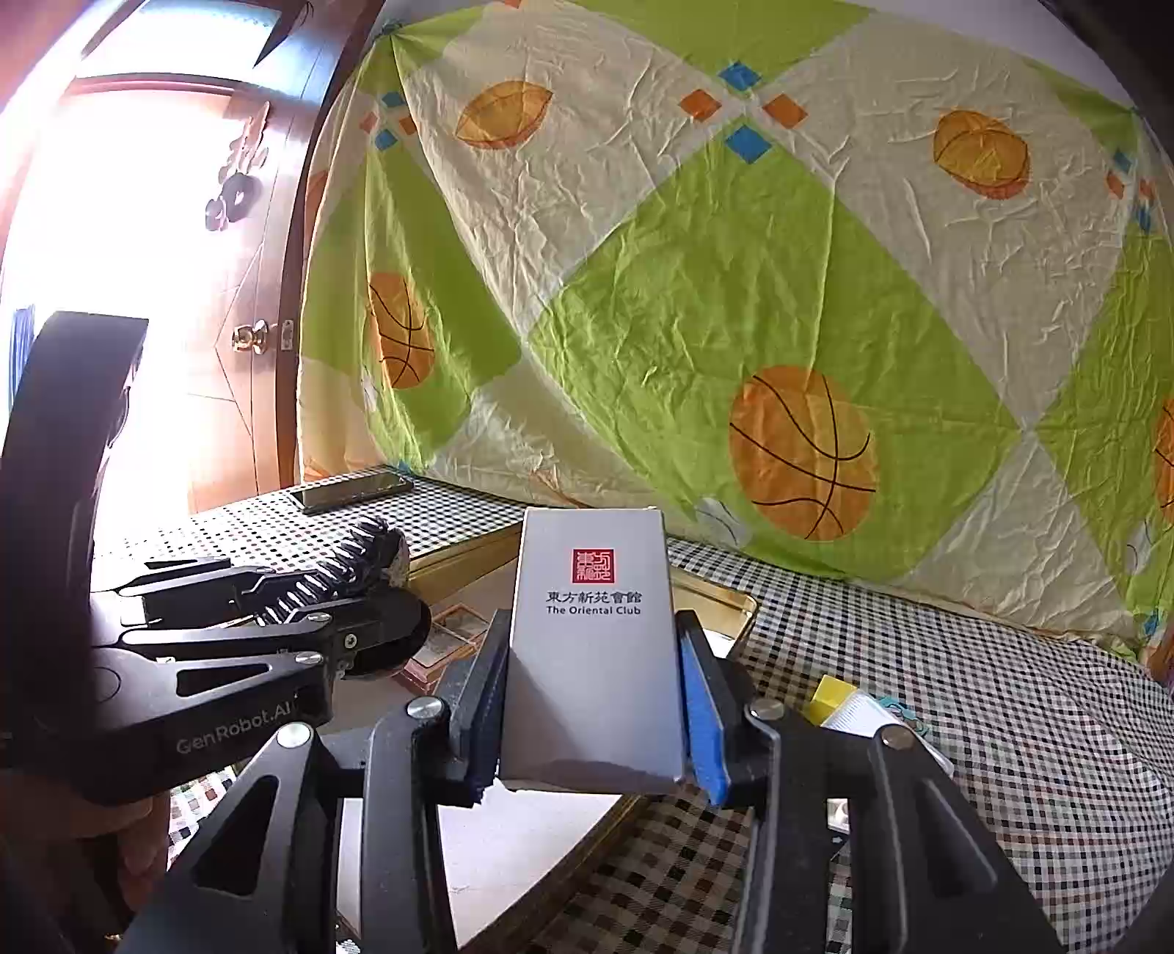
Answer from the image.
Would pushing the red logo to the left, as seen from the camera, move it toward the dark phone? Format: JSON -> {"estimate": "yes"}
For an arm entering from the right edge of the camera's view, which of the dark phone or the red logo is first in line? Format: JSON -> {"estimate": "the red logo"}
